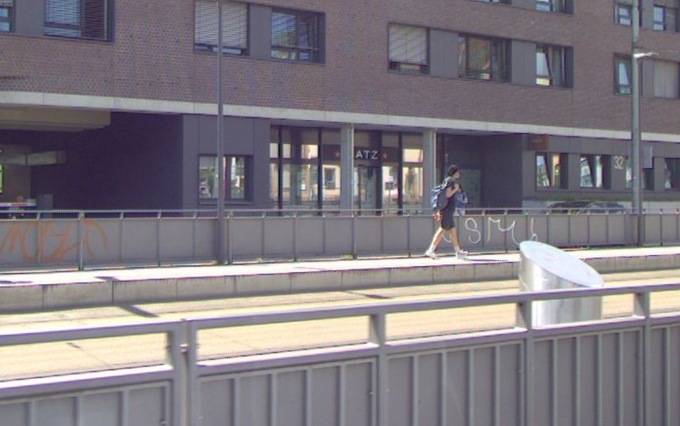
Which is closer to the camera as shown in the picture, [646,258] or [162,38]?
[646,258]

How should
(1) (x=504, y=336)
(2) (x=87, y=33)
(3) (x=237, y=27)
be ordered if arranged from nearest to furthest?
(1) (x=504, y=336), (2) (x=87, y=33), (3) (x=237, y=27)

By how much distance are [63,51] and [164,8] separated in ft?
11.5

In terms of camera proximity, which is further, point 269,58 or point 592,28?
point 592,28

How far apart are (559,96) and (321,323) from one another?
27759 millimetres

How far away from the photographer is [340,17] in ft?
94.3

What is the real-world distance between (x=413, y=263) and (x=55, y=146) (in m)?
23.0

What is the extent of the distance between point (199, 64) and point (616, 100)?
20154mm

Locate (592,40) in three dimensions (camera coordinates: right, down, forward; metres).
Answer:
(10.45, -6.94, 36.69)

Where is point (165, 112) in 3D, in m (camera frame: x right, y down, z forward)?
(-5.49, -3.02, 26.07)

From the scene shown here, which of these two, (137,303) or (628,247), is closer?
(137,303)

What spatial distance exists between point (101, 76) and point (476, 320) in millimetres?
16355

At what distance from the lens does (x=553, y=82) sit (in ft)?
116

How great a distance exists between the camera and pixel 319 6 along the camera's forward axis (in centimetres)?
2825

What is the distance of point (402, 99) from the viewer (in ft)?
100

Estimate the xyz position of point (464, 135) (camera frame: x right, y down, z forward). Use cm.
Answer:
(496, -306, 3526)

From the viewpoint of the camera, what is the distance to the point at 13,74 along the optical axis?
72.2 feet

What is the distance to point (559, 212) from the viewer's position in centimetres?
2092

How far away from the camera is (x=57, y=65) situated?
22.7 metres

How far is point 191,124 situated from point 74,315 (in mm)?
16006

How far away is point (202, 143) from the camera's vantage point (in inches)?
1015

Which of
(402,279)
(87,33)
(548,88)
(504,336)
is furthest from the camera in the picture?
(548,88)

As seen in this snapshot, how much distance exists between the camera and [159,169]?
1035 inches
